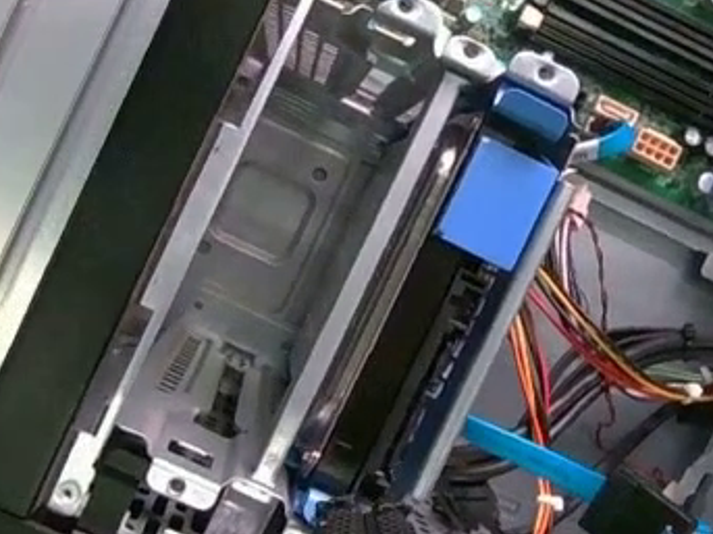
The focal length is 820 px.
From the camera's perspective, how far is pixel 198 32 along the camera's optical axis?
0.560 feet

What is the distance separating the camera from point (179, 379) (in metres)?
0.258

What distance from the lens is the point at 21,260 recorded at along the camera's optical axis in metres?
0.344

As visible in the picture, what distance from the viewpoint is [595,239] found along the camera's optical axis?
356 mm

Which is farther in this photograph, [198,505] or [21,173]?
[21,173]

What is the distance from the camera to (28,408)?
0.574ft

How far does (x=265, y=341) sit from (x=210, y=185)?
0.176 meters

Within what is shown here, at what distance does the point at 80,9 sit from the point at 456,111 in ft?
0.678

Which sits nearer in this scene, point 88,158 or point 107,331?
point 107,331

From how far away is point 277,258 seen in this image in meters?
0.350

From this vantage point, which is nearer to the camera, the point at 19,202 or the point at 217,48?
the point at 217,48

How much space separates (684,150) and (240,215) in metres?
0.187

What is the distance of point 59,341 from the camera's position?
174 mm

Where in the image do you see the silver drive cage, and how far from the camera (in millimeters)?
[258,204], 347 millimeters

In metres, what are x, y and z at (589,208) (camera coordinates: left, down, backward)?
(-0.098, -0.025, -0.355)

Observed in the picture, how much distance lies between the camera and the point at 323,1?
18.8 cm

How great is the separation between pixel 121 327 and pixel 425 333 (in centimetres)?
7.2

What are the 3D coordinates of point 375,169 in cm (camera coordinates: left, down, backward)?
(-0.7, -4.1, -34.3)
